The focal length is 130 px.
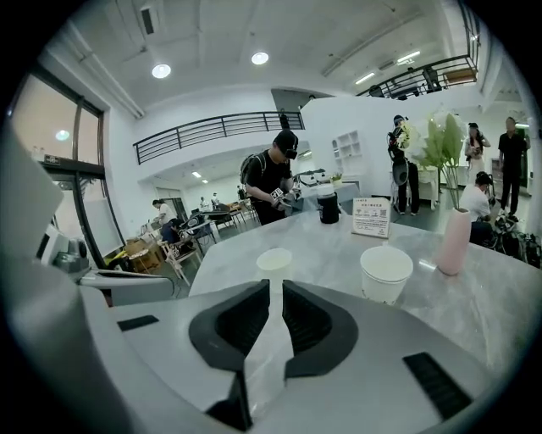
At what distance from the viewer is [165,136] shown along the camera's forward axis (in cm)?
288.8

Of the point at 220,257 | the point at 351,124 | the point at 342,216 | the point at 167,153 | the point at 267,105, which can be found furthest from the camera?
the point at 267,105

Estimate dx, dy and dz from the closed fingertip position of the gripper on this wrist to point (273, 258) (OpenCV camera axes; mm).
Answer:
(5, 26, 139)

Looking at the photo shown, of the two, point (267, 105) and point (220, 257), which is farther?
point (267, 105)

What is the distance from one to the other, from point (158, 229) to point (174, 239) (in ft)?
5.227

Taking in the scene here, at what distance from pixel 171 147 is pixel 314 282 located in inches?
193.12

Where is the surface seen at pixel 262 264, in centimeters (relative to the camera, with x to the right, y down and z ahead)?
(-2.3, 8.7, 23.8)

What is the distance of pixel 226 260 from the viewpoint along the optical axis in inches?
16.74

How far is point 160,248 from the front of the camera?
7.792 ft

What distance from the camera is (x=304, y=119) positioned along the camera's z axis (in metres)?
3.945

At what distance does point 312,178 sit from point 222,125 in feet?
10.990

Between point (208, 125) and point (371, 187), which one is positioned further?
point (208, 125)

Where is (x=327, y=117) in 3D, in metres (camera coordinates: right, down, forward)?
(1.610, -3.092, 3.124)

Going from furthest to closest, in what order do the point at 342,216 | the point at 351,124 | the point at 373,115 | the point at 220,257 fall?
1. the point at 351,124
2. the point at 373,115
3. the point at 342,216
4. the point at 220,257

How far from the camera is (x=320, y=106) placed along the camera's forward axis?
124.17 inches

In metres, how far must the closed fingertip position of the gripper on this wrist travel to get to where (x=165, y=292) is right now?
0.129

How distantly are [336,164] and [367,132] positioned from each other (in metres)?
1.253

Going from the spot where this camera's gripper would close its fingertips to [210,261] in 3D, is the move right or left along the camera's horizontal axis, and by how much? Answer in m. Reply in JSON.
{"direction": "left", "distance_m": 0.235}

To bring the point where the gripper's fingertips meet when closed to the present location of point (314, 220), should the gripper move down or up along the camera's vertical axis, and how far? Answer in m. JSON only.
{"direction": "up", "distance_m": 0.045}

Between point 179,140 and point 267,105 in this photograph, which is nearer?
point 179,140

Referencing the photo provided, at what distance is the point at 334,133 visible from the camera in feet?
10.306

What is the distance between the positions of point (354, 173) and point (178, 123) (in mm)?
5580

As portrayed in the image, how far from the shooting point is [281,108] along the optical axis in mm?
3979

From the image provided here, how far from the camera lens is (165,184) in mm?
4150

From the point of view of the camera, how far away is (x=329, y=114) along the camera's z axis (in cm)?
300.8

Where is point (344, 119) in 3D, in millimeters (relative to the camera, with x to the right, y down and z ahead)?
(1911, -2712, 2724)

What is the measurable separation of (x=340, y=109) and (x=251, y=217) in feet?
14.519
